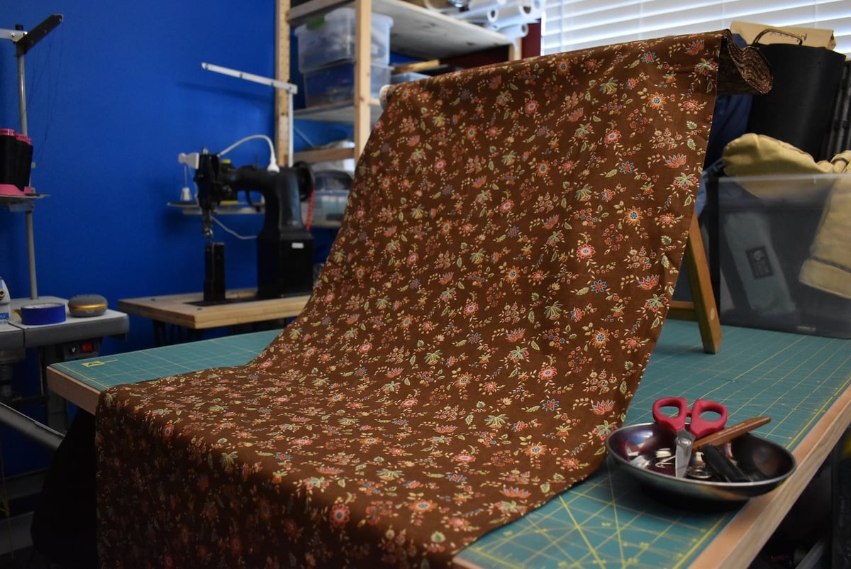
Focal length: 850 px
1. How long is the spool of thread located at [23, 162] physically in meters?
0.13 metres
